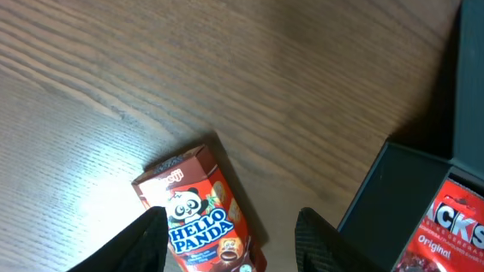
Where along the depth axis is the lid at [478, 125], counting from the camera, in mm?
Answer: I'd say 237 millimetres.
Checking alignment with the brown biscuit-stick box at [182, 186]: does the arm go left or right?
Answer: Left, that's it.
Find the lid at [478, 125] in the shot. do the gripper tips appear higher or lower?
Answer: In the shot, the gripper tips appear lower than the lid at [478, 125].
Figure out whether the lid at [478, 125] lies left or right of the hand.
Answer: Should be right.
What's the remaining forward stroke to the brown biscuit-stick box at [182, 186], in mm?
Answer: That'd be 124 millimetres.
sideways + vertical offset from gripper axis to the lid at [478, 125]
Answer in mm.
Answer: To line the gripper up with the lid at [478, 125] in its own frame, it should move 214 millimetres to the right and 34 millimetres down.
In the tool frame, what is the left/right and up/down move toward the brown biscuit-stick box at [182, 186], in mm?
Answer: It's 41 millimetres to the left and 85 millimetres down.
